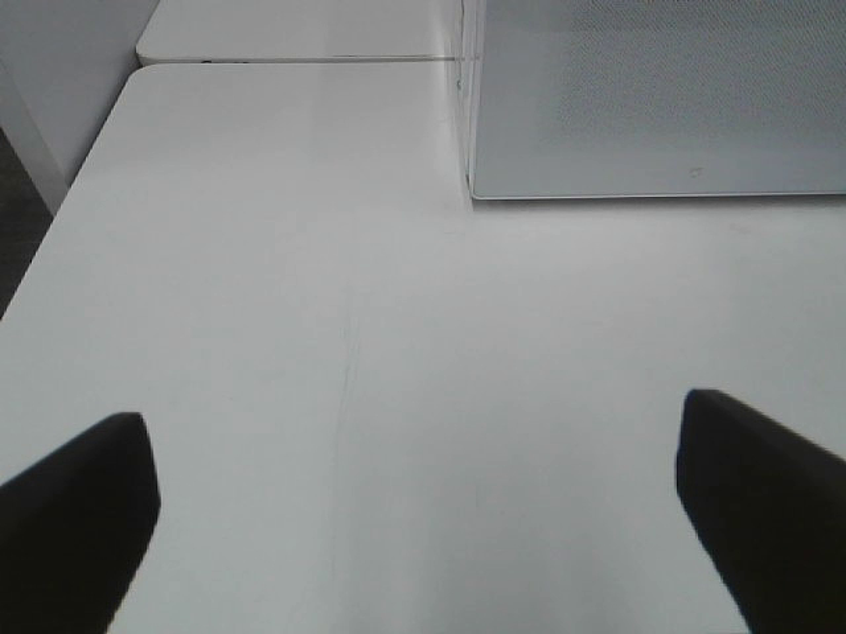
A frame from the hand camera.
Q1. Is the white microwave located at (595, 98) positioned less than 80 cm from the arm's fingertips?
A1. Yep

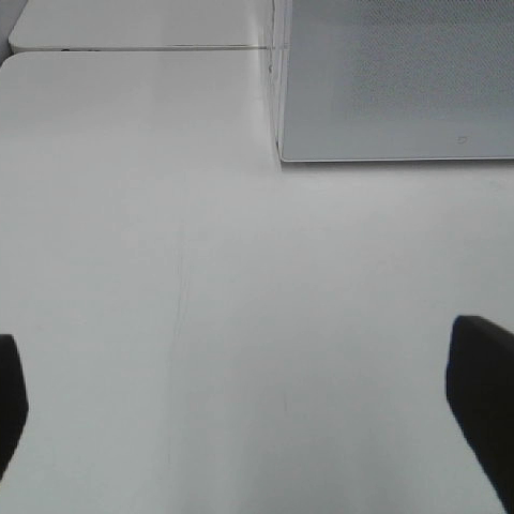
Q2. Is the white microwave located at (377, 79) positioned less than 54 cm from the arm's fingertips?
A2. Yep

